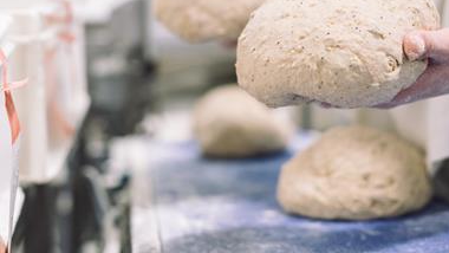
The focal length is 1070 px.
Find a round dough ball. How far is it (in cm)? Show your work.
Position in the image: (336, 38)
Opposite edges: (236, 71), (433, 2)
Span in pixels = √((433 − 236)² + (71 − 2)²) = 209 px
Physical span ≈ 23.0 cm
Distance = focal length × physical span / span in pixels = 1070 × 23.0 / 209 = 117.8 cm
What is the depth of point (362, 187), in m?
1.444
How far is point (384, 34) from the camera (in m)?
1.167
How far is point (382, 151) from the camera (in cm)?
149.9
